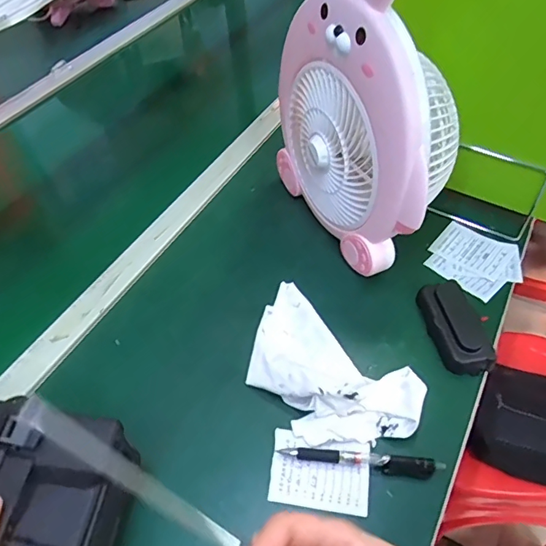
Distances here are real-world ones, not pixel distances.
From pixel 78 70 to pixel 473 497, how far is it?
1002 millimetres

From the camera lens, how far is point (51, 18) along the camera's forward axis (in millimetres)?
1076

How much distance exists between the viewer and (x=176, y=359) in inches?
20.74

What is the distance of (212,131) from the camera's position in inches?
62.85

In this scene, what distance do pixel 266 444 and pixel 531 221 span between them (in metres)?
0.421

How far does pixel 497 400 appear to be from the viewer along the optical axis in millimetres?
722

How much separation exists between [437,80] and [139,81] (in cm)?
99.9

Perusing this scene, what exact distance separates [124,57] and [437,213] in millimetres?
960

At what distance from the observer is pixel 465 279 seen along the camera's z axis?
1.837ft

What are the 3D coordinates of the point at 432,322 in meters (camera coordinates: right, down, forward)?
(0.171, 0.053, 0.522)

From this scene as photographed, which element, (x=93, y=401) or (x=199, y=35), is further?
(x=199, y=35)

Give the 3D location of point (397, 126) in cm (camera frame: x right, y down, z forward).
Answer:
(11.1, -13.1, 43.3)

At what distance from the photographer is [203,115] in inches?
61.61

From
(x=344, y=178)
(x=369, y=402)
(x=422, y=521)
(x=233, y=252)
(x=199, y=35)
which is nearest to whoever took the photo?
(x=422, y=521)

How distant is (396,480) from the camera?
0.430 metres

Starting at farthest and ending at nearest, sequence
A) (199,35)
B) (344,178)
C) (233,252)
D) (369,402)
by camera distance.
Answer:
(199,35)
(233,252)
(344,178)
(369,402)

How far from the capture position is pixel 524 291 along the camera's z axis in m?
1.241

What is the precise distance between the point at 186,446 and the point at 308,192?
1.095ft

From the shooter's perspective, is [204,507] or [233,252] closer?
[204,507]

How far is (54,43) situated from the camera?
111.2 cm

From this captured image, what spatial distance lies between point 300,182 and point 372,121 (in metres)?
0.183

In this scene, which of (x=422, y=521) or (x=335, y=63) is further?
(x=335, y=63)

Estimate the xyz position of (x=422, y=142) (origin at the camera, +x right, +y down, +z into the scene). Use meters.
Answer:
(0.133, -0.116, 0.431)
